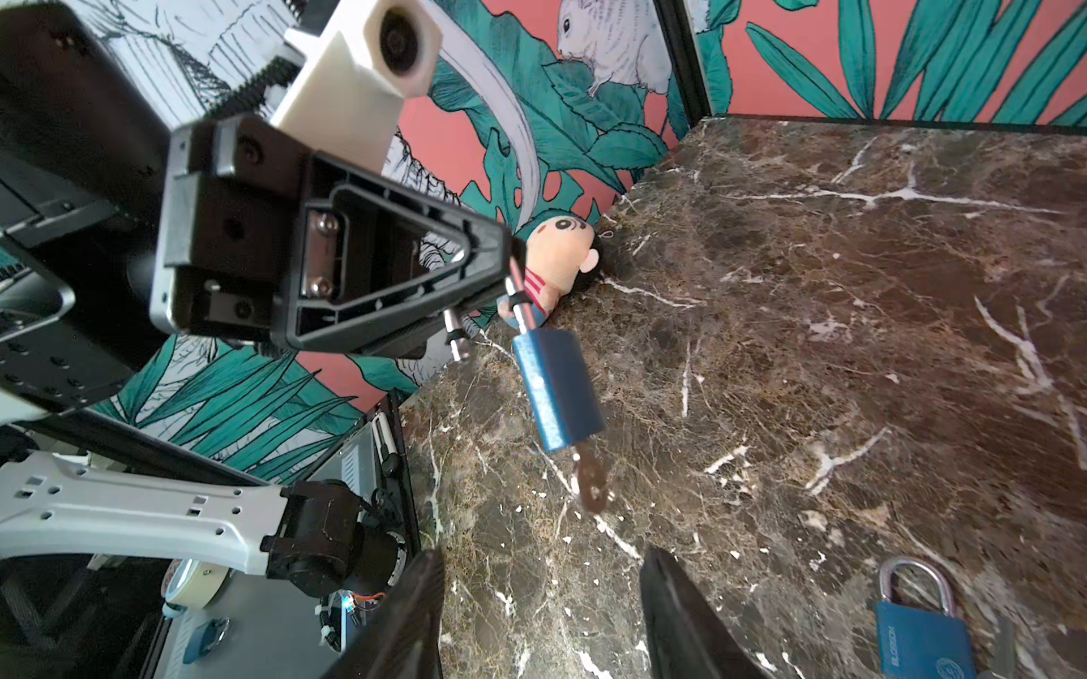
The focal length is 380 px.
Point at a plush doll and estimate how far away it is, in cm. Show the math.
Pixel: (564, 258)
Endpoints: (529, 236), (574, 287)
Span in the image = √((574 − 529)² + (287 − 236)²) = 68 px
Actual span ≈ 9.3 cm
Distance from the camera = focal length × actual span ÷ span in the image = 380 × 9.3 ÷ 68 = 52.0 cm
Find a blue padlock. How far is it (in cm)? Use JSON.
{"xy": [923, 640], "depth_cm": 20.6}
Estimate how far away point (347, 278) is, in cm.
13.7
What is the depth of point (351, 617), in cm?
45.0
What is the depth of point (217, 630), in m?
0.57
